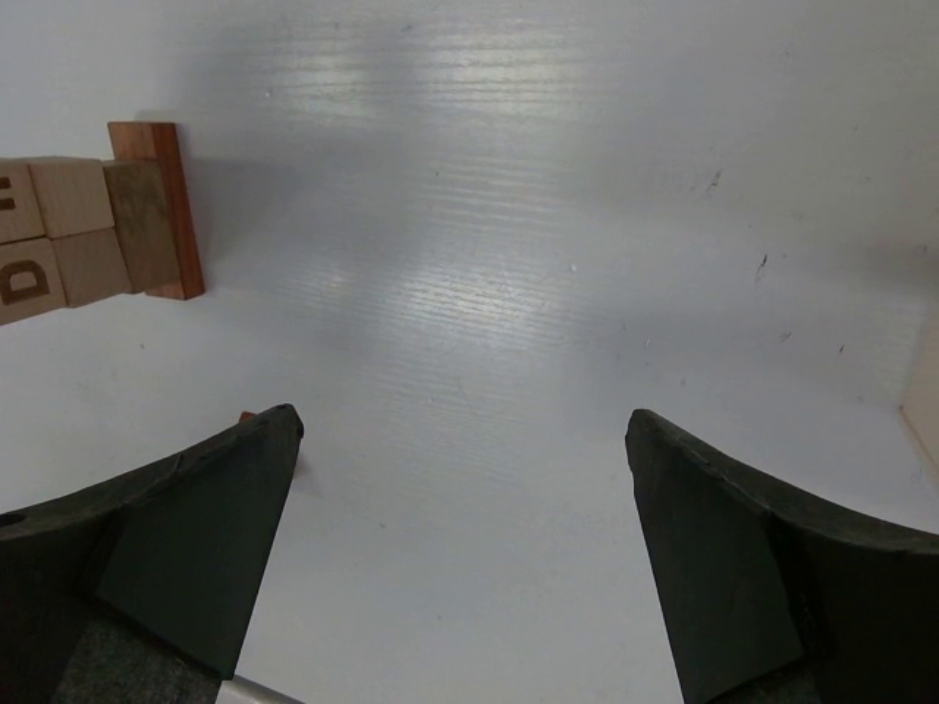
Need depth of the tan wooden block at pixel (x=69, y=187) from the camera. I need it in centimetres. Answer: 24.0
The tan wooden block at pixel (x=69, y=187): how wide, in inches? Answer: 1.1
